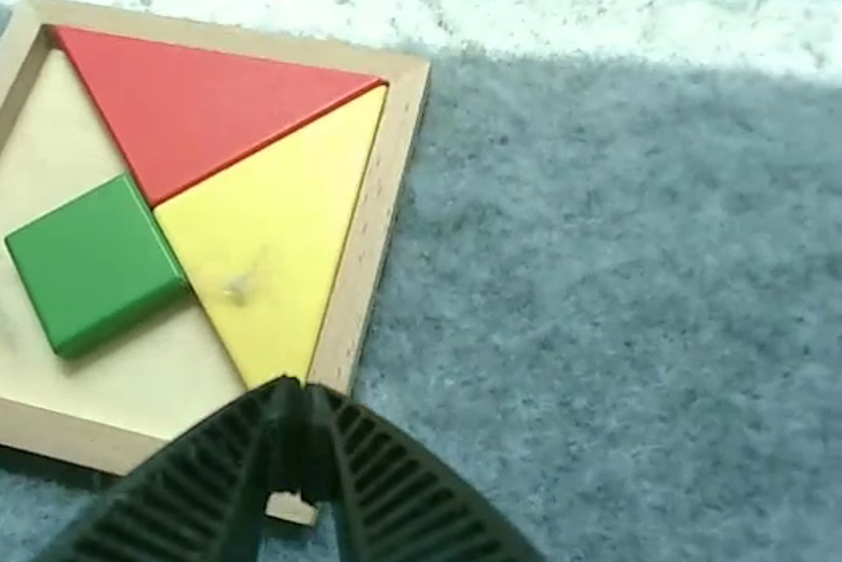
Q1. Which side of the green square is the yellow triangle seen at x=255, y=233 not on, left or right?
A1. left

Q2. If x-coordinates increased from the right edge toward the left edge, would the green square have a higher x-coordinate than the yellow triangle seen at x=255, y=233?
A2. yes

Q3. If the picture were flipped upside down, would the yellow triangle seen at x=255, y=233 be above the red triangle seen at x=185, y=109?
A3. yes

